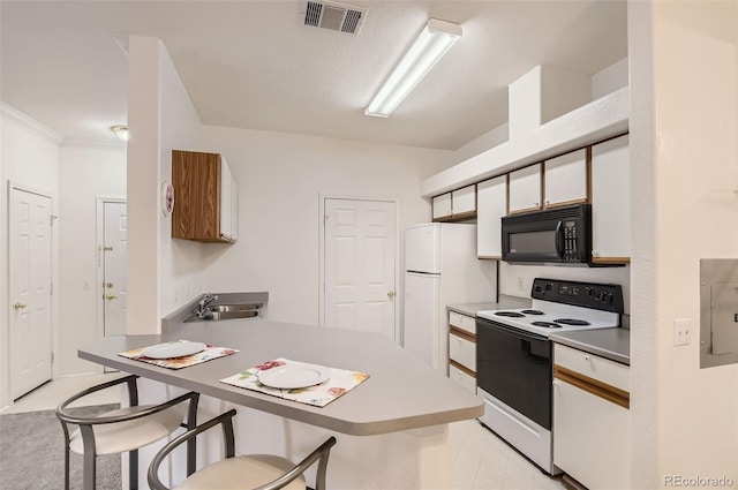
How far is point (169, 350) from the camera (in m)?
1.661
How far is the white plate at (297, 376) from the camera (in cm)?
131.1
